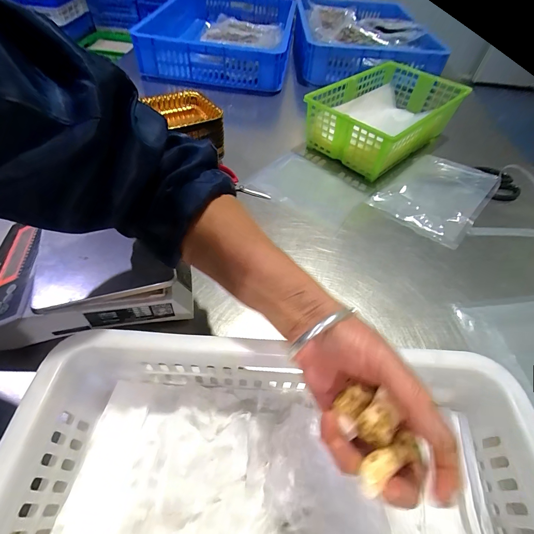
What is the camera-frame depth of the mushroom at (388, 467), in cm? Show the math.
Edges: (361, 485), (416, 439)
Actual size across the line of sight: about 4.4 cm
Size in the image = sqrt((416 - 361)^2 + (485 - 439)^2) = 72 px
Focal length: about 300 px
Distance = focal length * actual size / size in the image = 300 * 4.4 / 72 = 18.3 cm
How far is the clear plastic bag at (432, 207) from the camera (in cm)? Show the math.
Edges: (371, 194), (459, 245)
Actual size across the line of sight: about 19.9 cm
Size in the image = sqrt((459 - 371)^2 + (245 - 194)^2) = 102 px
Distance = focal length * actual size / size in the image = 300 * 19.9 / 102 = 58.5 cm
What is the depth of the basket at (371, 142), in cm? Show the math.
Edges: (307, 145), (471, 89)
Actual size across the line of sight: about 39.8 cm
Size in the image = sqrt((471 - 307)^2 + (145 - 89)^2) = 173 px
Distance = focal length * actual size / size in the image = 300 * 39.8 / 173 = 69.0 cm
